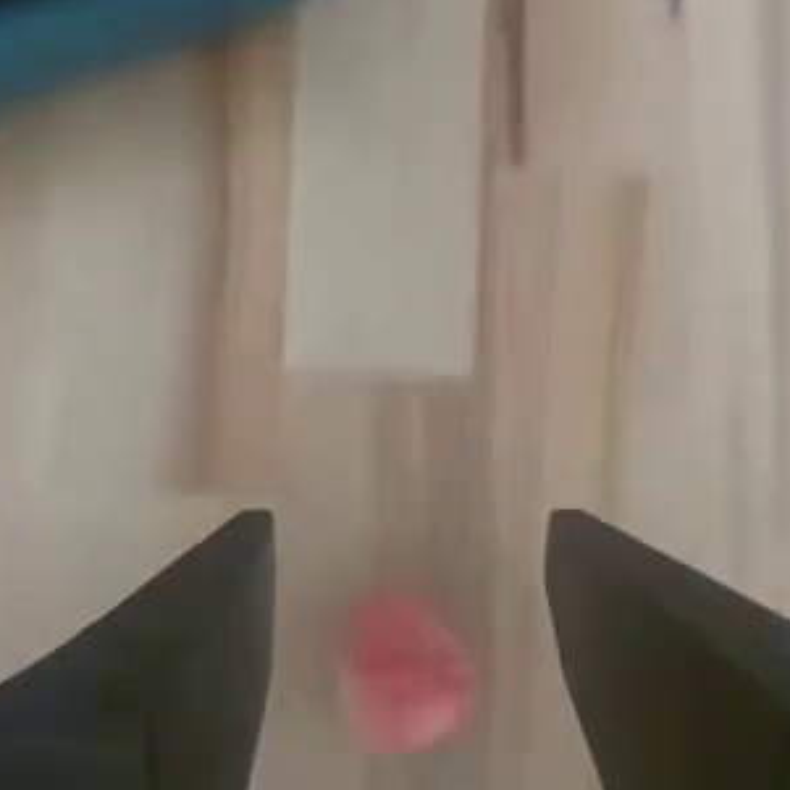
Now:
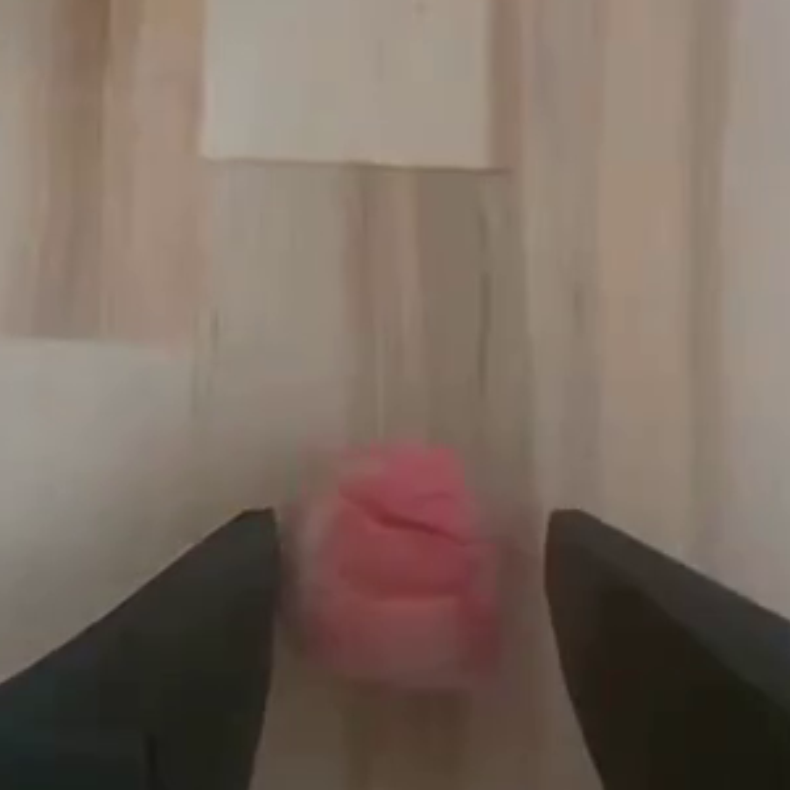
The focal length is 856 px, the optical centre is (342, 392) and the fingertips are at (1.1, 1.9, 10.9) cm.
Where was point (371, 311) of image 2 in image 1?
[388, 481]
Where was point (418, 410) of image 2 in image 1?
[416, 553]
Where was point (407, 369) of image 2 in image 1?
[410, 523]
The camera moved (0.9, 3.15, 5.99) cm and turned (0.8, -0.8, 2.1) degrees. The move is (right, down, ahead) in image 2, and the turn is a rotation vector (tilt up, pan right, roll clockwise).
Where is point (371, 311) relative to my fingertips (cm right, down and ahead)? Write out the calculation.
Match in image 1: (388, 481)
Lens distortion: small
Corrected for the turn = (388, 481) rotated by (-0.8, 0.8, -2.1) degrees = (404, 491)
Shift in y = 491 - 311 = 180 px
Pixels from centre = 491 - 392 = 99 px
Depth = (focal length · move down - pixels from centre · move ahead) / shift = (856 · 3.15 - 99 · 5.99) / 180 = (2696.4 - 593.01) / 180 = 2103.39 / 180 = 11.7 cm
Right of the camera = (x - centre x) · depth / focal length = (371 - 342) · 11.7 / 856 = 0.4 cm
Down from the camera = (y - centre y) · depth / focal length = (311 - 392) · 11.7 / 856 = -1.1 cm
From the fingertips = (right, down, depth) - fingertips = (0.4, -1.1, 11.7) - (1.1, 1.9, 10.9) = (-0.7, -3.0, 0.8) cm
Between the fingers? no
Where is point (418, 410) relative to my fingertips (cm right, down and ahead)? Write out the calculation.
Match in image 1: (416, 553)
Lens distortion: small
Corrected for the turn = (416, 553) rotated by (-0.8, 0.8, -2.1) degrees = (434, 563)
Shift in y = 563 - 410 = 153 px
Pixels from centre = 563 - 392 = 171 px
Depth = (focal length · move down - pixels from centre · move ahead) / shift = (856 · 3.15 - 171 · 5.99) / 153 = (2696.4 - 1024.29) / 153 = 1672.11 / 153 = 10.9 cm
Right of the camera = (x - centre x) · depth / focal length = (418 - 342) · 10.9 / 856 = 1.0 cm
Down from the camera = (y - centre y) · depth / focal length = (410 - 392) · 10.9 / 856 = 0.2 cm
From the fingertips = (right, down, depth) - fingertips = (1.0, 0.2, 10.9) - (1.1, 1.9, 10.9) = (-0.1, -1.7, 0.0) cm
Between the fingers? maybe
